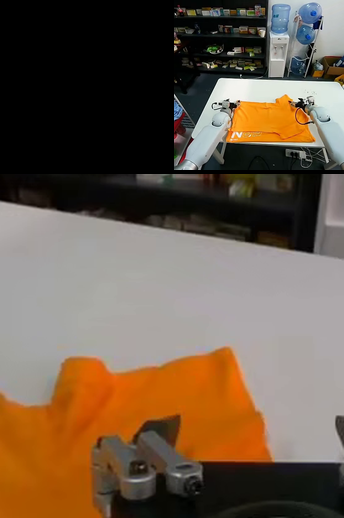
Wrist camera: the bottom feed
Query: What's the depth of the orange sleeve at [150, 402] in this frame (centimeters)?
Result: About 28.3 cm.
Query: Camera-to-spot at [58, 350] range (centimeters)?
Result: About 33.7 cm.
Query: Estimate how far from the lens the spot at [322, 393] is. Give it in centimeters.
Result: About 26.9 cm.
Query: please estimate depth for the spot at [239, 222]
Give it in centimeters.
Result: About 165.3 cm.
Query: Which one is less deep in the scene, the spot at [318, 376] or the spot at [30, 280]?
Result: The spot at [318, 376].
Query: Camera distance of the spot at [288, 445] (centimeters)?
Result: About 24.1 cm.
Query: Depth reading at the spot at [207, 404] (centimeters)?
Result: About 27.4 cm.
